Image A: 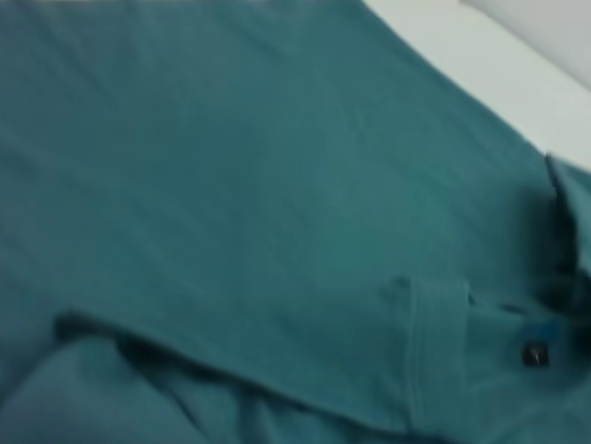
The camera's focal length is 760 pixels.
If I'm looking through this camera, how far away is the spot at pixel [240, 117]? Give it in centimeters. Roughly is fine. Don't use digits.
forty-six centimetres
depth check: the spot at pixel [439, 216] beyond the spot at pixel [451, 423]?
yes
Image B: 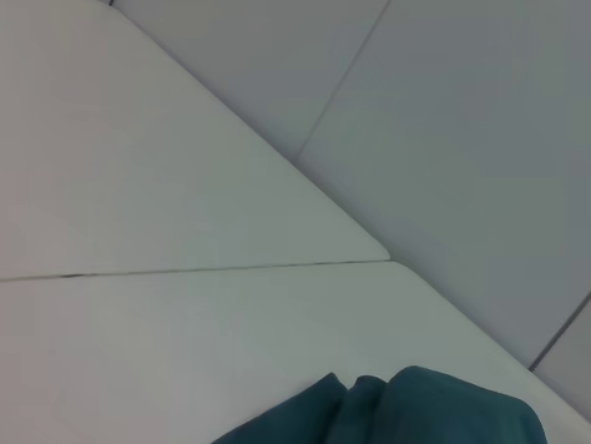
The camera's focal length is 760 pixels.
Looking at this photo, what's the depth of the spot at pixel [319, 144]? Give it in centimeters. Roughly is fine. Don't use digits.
ninety-five centimetres
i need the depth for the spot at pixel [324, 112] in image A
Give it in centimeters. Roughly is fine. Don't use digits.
fifty-two centimetres
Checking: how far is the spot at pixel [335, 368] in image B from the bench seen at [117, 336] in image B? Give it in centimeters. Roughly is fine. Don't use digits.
eighteen centimetres
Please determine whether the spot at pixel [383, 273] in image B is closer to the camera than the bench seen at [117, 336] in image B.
no
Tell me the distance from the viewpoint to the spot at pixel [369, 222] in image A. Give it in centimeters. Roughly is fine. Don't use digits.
forty-four centimetres
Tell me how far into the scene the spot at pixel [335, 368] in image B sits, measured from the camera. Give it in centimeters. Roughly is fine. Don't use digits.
fifty-six centimetres
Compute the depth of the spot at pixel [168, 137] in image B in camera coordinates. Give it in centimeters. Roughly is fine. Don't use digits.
eighty centimetres
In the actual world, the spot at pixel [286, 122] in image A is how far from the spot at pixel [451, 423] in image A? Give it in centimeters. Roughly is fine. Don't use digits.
twenty-three centimetres
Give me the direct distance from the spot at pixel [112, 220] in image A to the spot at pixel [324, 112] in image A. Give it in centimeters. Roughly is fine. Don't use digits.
twenty-two centimetres
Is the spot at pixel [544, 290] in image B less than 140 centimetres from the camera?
yes
